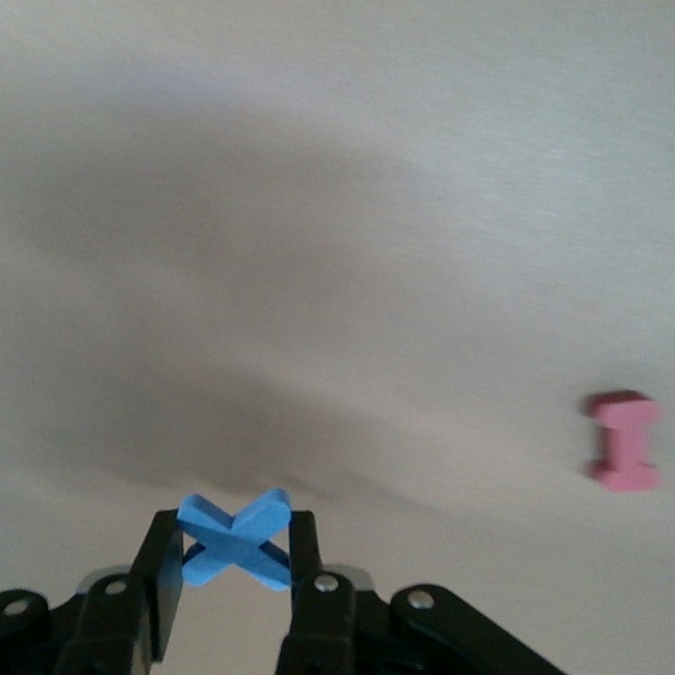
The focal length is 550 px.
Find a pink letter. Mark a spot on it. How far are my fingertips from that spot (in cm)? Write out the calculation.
Where the fingertips would meet: pixel (234, 537), depth ≈ 16.4 cm
Pink letter: pixel (626, 440), depth ≈ 17.2 cm
Forward = object depth - fingertip depth = 17.2 - 16.4 = 0.8 cm
Right of the fingertips ≈ 12.4 cm
Down from the fingertips ≈ -2.8 cm
Total distance = √(forward² + right² + down²) = √(0.8² + 12.4² + (-2.8)²) = 12.7 cm
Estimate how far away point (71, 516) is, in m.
0.208
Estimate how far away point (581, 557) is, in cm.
18.8
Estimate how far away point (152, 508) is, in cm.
20.3
